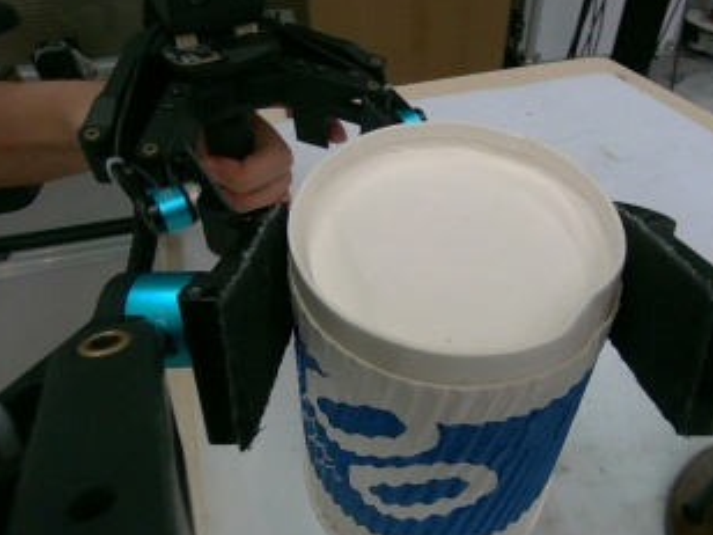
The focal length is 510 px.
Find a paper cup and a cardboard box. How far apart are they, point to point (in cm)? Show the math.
Paper cup: pixel (457, 246), depth ≈ 9.0 cm
Cardboard box: pixel (434, 28), depth ≈ 188.3 cm
Gap in the image plane ≈ 89.0 cm
Depth gap = 188.3 − 9.0 = 179.3 cm
Total distance = √(gap in the image plane² + depth gap²) = √(89.0² + 179.3²) = 200.2 cm
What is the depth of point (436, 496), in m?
0.092
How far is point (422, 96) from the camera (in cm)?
58.0
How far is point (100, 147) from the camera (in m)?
0.178
